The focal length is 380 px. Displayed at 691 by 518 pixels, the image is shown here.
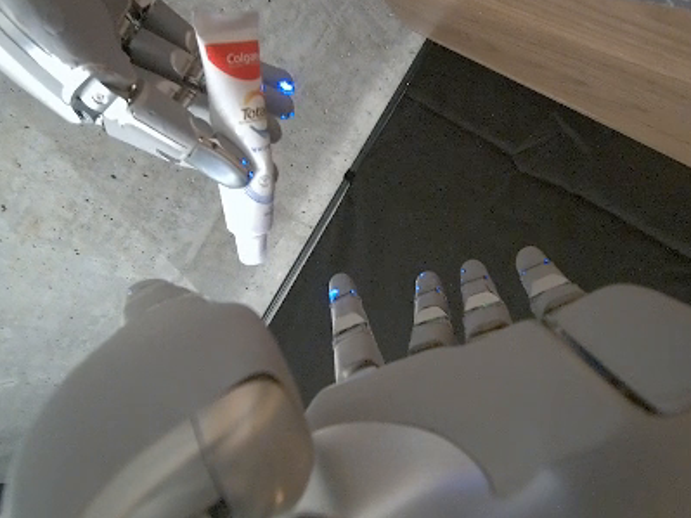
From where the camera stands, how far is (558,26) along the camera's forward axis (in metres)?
0.39

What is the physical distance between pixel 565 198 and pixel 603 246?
8.7 cm

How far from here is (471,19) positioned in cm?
55.2

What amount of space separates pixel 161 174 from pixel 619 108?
82.1cm

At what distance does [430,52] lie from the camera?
2.785ft

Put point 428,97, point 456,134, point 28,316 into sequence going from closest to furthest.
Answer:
point 456,134, point 428,97, point 28,316

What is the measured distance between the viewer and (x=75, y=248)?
0.86 meters

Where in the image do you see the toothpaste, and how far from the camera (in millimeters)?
(238, 118), 194 millimeters

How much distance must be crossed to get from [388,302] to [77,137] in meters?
0.66

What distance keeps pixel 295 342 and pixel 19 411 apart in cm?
73.9

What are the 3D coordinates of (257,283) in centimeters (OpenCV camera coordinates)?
(-24.5, 6.2, 109.7)

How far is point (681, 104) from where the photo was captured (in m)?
0.35

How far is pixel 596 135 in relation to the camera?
0.53m

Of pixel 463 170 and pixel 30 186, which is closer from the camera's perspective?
pixel 463 170

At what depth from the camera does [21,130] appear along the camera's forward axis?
2.338 ft

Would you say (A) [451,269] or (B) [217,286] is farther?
(B) [217,286]

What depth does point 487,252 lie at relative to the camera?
1.997 feet

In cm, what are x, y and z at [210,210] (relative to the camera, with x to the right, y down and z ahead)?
(-31.7, -10.6, 92.9)
